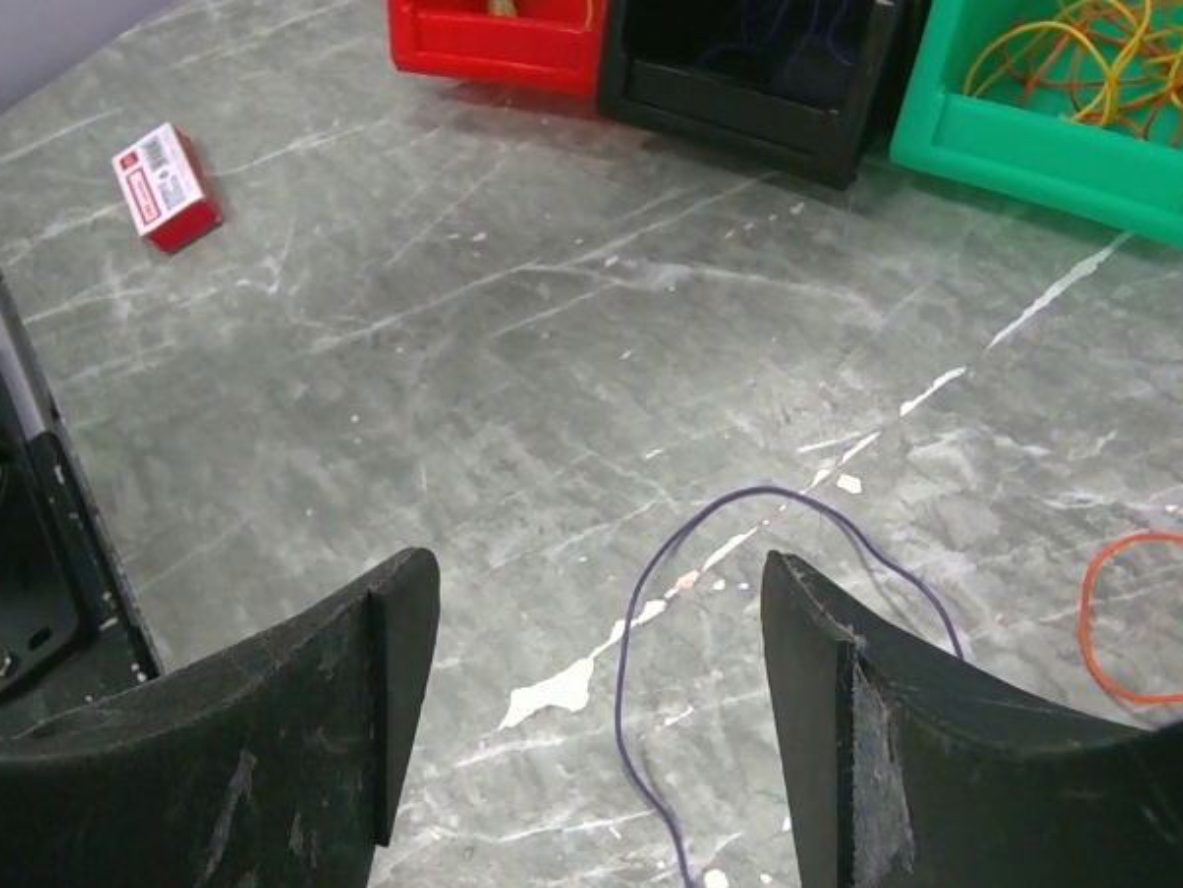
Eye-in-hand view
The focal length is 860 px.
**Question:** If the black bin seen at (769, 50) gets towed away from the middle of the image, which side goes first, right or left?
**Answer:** right

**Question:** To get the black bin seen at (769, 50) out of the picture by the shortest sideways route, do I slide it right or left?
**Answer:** right

